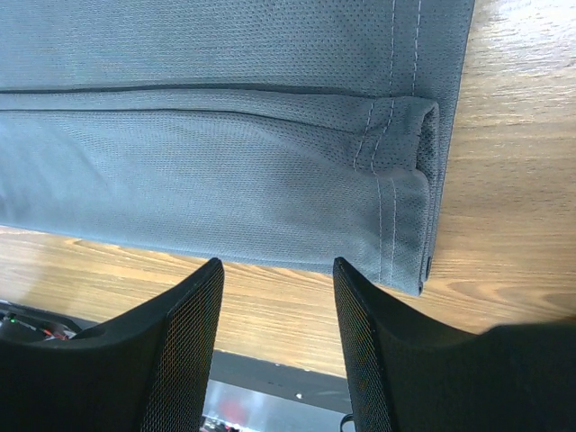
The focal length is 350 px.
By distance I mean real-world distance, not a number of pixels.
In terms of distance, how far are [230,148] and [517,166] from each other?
105 mm

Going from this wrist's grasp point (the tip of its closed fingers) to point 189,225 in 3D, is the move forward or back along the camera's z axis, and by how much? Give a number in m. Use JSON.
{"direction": "forward", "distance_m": 0.044}

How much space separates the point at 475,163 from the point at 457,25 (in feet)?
0.161

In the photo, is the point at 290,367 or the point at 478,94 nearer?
the point at 478,94

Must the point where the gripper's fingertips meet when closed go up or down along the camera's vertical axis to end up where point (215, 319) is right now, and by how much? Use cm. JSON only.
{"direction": "down", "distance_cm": 1.9}

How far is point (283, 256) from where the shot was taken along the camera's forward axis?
18.4 cm

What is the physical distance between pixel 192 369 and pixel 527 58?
12.7 centimetres

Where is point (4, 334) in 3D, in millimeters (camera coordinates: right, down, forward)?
(-406, 166, 497)

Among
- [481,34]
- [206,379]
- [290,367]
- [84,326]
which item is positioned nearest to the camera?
[481,34]

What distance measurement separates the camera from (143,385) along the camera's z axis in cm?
7.0

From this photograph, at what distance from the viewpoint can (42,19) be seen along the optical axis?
4.93 inches

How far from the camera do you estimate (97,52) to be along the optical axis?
0.130 metres

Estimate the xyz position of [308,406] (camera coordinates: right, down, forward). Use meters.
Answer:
(0.023, 0.245, 0.456)

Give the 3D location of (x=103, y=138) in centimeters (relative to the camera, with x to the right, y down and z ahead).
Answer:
(-8.6, -3.7, 16.2)

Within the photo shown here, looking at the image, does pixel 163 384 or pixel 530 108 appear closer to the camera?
pixel 163 384

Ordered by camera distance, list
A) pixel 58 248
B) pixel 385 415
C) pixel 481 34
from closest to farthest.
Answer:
pixel 385 415 < pixel 481 34 < pixel 58 248

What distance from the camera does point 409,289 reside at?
0.532 feet

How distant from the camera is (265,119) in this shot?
4.96 inches

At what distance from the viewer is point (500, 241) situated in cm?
14.7

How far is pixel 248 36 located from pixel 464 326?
19.3 centimetres

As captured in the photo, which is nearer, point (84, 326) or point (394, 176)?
point (394, 176)

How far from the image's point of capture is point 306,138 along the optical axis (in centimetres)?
12.5

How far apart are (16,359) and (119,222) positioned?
186 millimetres

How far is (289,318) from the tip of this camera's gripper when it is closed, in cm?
13.0

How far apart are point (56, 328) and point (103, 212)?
16.00 inches

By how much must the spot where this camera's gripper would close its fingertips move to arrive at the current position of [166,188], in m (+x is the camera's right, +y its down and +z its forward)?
(-0.056, -0.034, 0.028)

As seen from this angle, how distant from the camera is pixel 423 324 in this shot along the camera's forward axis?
0.253 ft
